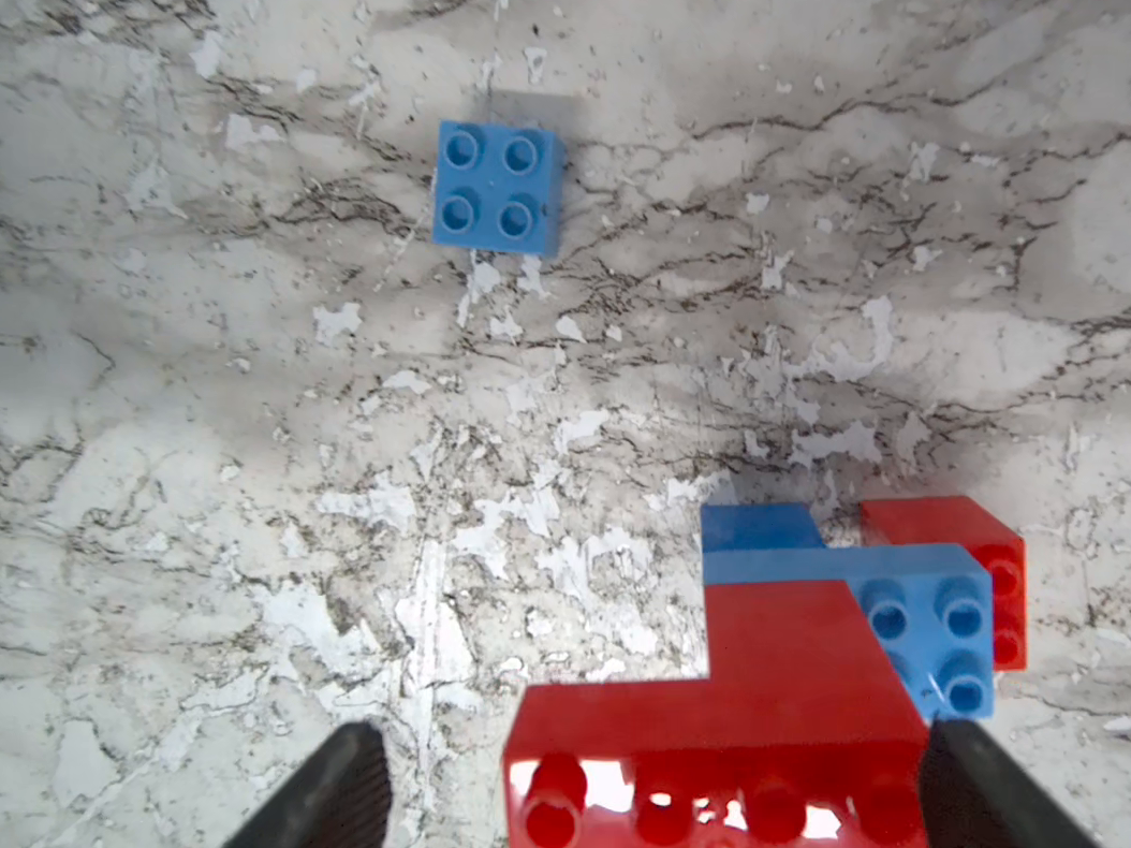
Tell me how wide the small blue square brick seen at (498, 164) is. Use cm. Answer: The small blue square brick seen at (498, 164) measures 3.4 cm across.
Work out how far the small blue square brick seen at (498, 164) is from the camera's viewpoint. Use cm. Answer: From where the picture was taken, the small blue square brick seen at (498, 164) is about 19.8 cm away.
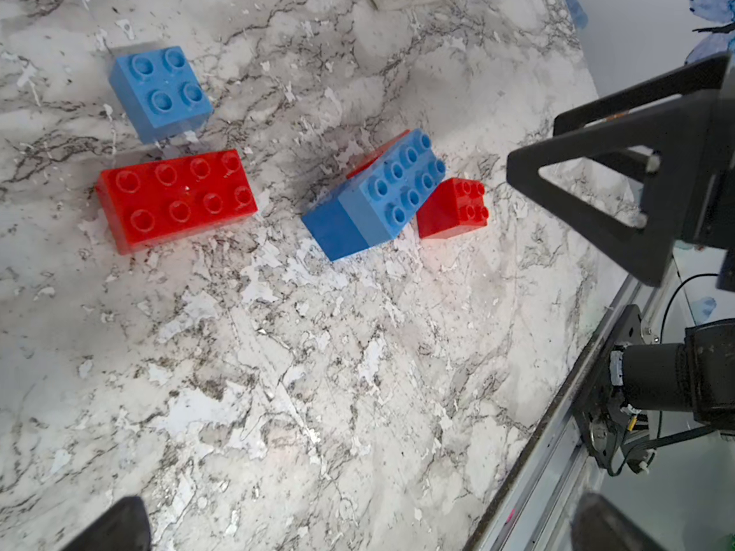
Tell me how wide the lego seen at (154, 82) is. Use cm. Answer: The lego seen at (154, 82) measures 3.6 cm across.
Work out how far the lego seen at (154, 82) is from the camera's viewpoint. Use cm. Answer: From where the picture was taken, the lego seen at (154, 82) is about 19.8 cm away.
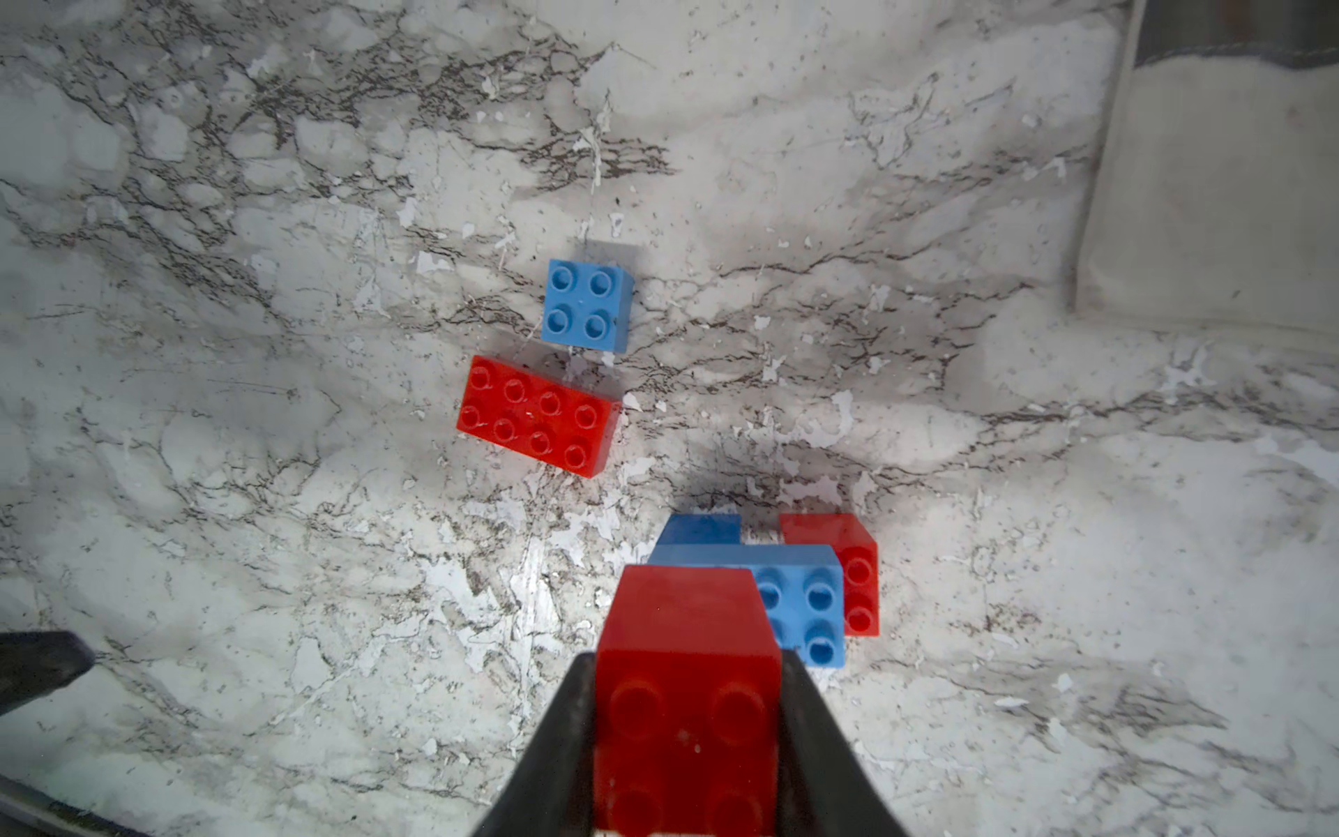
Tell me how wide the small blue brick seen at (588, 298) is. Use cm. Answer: The small blue brick seen at (588, 298) measures 3.5 cm across.
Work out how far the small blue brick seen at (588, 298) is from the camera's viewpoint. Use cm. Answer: From where the picture was taken, the small blue brick seen at (588, 298) is about 19.2 cm away.
